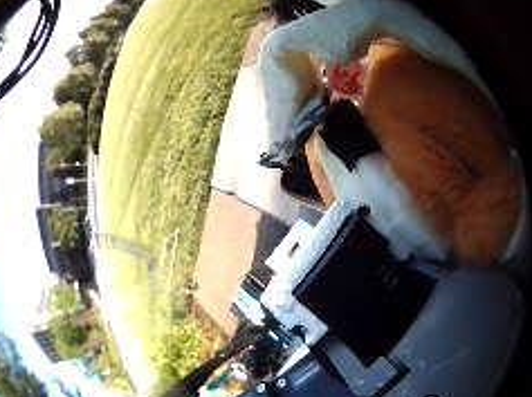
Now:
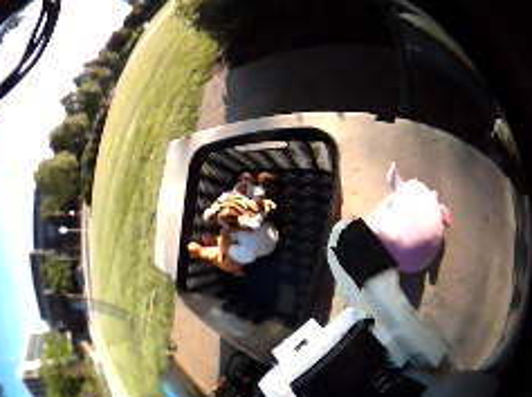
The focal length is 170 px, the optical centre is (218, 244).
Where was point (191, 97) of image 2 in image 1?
[233, 38]
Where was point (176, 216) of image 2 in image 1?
[249, 133]
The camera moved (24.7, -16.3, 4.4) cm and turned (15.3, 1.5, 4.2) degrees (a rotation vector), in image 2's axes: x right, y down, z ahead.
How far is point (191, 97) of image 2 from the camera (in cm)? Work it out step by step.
Match in image 1: (233, 38)
Lens distortion: too large to triangulate
Depth ≈ 141.3 cm
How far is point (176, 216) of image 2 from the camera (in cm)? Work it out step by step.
Match in image 1: (249, 133)
Lens distortion: too large to triangulate
Depth ≈ 65.4 cm
